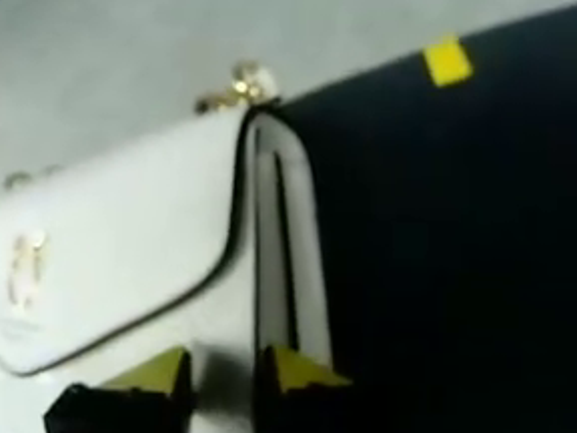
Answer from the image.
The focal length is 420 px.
Of the point at (175, 117) and the point at (519, 63), the more remote from the camera is the point at (175, 117).
The distance from the point at (23, 201) to the point at (509, 33) is 8 inches.
The vector from the point at (453, 137) to the point at (355, 25) has a length of 39 inches.
Of the point at (509, 33) and the point at (355, 25), the shallower in depth is the point at (509, 33).
The point at (519, 63) and the point at (539, 195) are 2 inches apart.
